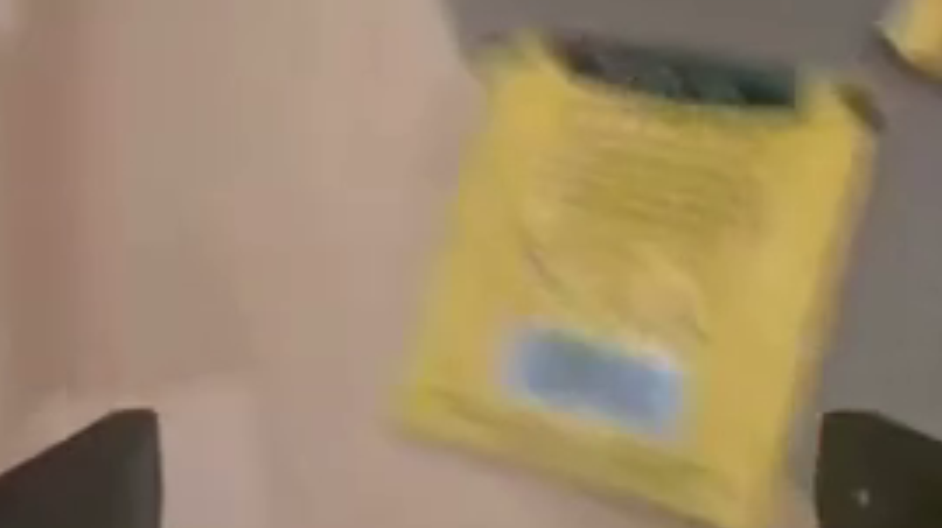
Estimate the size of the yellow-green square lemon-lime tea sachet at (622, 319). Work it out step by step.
True size ≈ 7.6 cm
Edges: (578, 481), (695, 56)
Size in the image = √((695 - 578)² + (481 - 56)²) = 441 px
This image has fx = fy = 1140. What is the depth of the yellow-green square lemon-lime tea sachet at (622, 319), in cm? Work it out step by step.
Depth = focal length · true size / size in the image = 1140 · 7.6 / 441 = 19.6 cm
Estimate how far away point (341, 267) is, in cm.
20.6
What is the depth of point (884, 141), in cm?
19.1
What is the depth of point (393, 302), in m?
0.202
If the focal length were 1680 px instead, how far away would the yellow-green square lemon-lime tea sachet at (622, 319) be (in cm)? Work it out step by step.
Depth = focal length · true size / size in the image = 1680 · 7.6 / 441 = 29.0 cm
